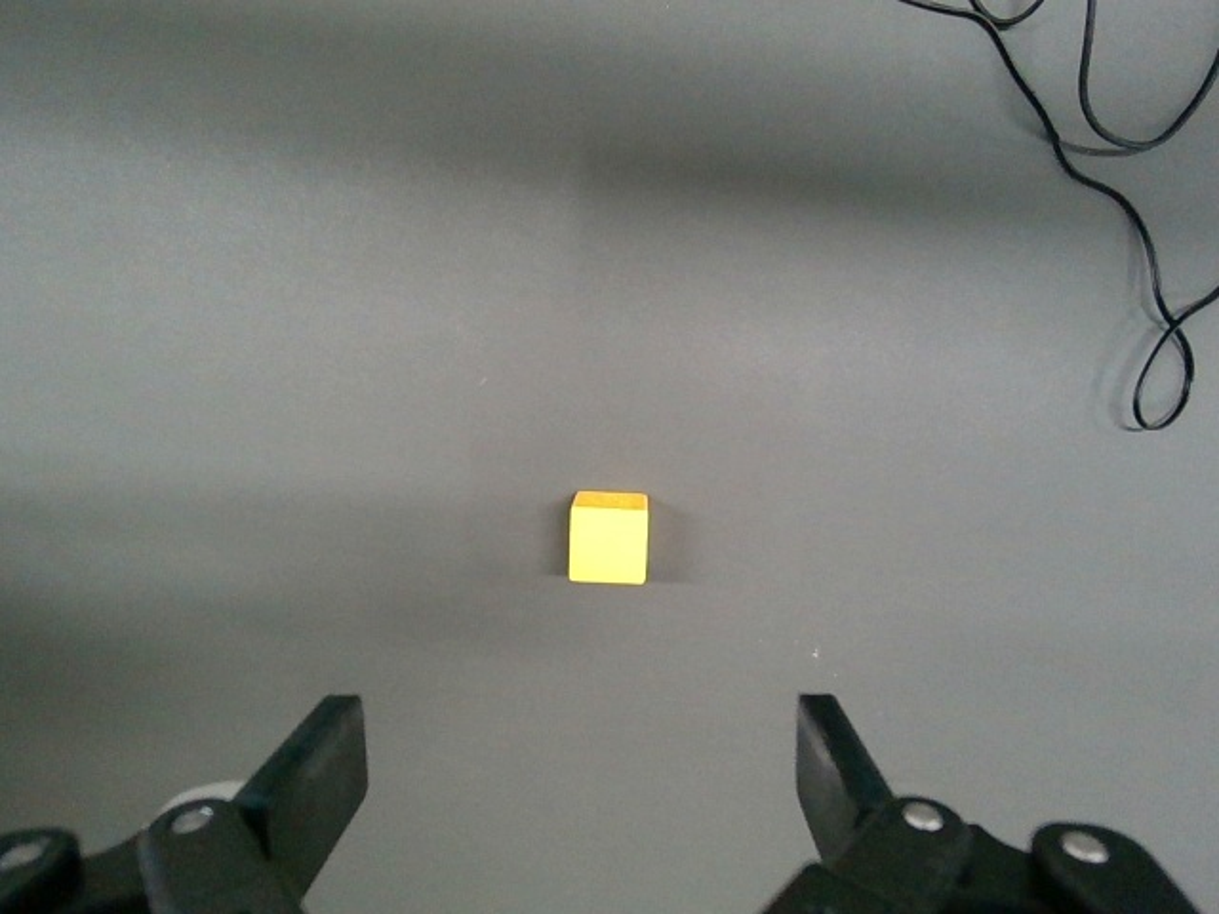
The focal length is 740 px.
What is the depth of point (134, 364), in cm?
51.0
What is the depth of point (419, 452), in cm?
51.8
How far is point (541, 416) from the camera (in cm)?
51.3
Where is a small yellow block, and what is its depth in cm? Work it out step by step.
Pixel: (606, 518)
Edges: (609, 492), (609, 581)
Apparent span = 581 - 492 = 89 px
Real span ≈ 6.0 cm
Distance = focal length * real span / apparent span = 740 * 6.0 / 89 = 49.9 cm
